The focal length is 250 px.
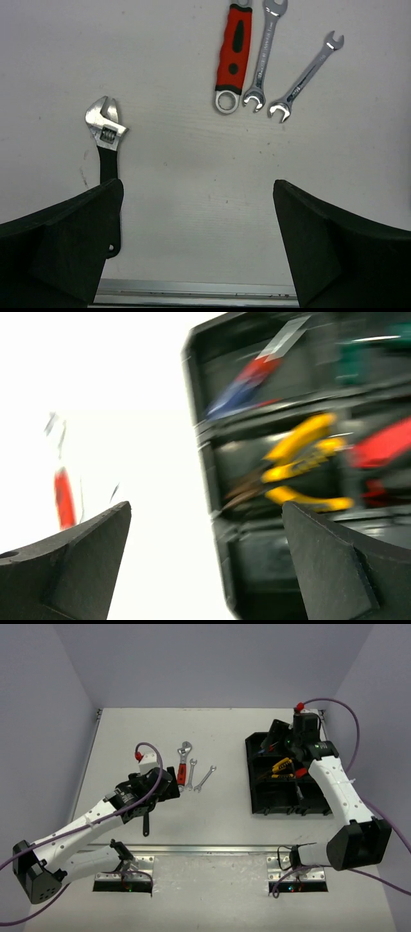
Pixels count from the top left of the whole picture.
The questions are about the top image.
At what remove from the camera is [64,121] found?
29.0 centimetres

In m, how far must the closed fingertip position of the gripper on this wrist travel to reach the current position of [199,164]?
0.16

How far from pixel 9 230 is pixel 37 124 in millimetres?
258

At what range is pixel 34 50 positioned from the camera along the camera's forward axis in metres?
0.28

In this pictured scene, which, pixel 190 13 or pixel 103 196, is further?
pixel 190 13

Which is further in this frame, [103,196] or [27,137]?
[27,137]

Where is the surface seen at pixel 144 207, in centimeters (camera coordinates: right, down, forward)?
(-7.7, 6.0, 30.5)

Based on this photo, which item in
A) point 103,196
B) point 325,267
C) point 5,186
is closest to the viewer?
point 325,267

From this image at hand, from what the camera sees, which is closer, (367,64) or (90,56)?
(90,56)

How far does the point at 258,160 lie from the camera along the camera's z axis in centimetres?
32.4

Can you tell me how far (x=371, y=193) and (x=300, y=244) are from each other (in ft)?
1.01

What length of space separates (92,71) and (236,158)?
0.20 metres

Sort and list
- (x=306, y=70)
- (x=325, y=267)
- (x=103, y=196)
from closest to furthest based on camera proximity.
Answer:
(x=325, y=267) < (x=103, y=196) < (x=306, y=70)

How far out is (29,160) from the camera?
0.28 meters

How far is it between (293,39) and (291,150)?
0.479 ft

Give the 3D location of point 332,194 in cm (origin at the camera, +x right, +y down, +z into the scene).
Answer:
(17.0, 5.1, 34.0)

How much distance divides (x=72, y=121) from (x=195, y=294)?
0.26m

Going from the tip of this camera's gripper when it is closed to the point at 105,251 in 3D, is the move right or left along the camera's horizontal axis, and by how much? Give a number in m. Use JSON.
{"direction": "left", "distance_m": 0.046}

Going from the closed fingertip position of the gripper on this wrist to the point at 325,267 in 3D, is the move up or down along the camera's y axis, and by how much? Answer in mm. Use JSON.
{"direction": "down", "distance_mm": 21}

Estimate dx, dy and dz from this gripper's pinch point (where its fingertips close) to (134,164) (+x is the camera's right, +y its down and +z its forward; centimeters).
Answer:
(-8.1, -0.8, 15.3)

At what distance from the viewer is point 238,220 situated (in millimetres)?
322

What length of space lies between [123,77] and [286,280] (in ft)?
1.10

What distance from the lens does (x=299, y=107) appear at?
33.1 cm

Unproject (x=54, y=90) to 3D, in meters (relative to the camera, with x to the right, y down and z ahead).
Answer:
(-0.176, -0.077, 0.288)

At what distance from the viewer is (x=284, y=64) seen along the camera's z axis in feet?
1.07

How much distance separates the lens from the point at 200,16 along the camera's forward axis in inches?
12.19

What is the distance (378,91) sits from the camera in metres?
0.35
